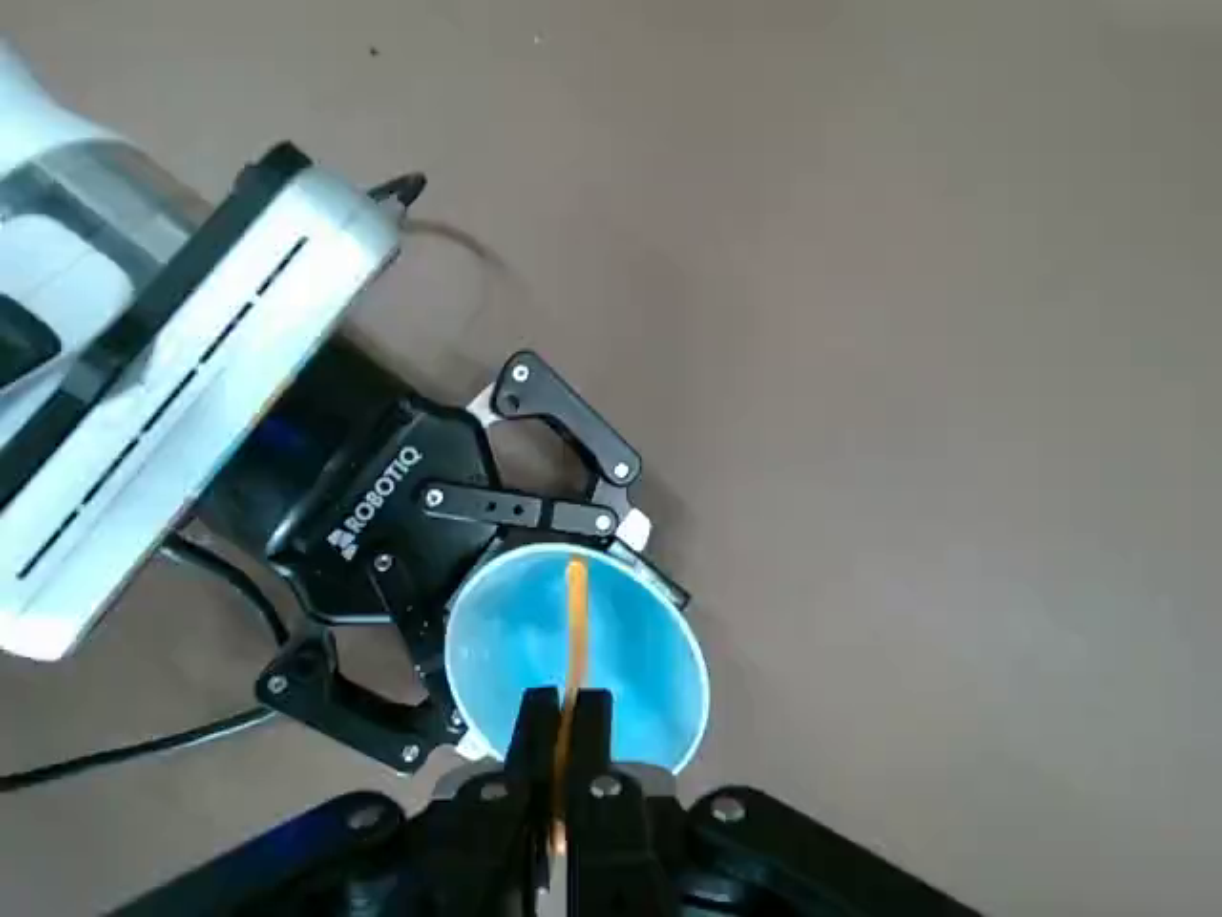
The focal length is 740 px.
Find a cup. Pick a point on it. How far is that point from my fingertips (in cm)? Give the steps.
Where the fingertips would meet: pixel (572, 721), depth ≈ 15.6 cm
Cup: pixel (506, 635), depth ≈ 25.4 cm
Forward = object depth − fingertip depth = 25.4 − 15.6 = 9.8 cm
Right of the fingertips ≈ -2.8 cm
Down from the fingertips ≈ 0.5 cm
Distance = √(forward² + right² + down²) = √(9.8² + (-2.8)² + 0.5²) = 10.2 cm
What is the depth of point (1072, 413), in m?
0.308
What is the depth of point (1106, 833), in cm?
29.7
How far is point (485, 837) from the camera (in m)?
0.097
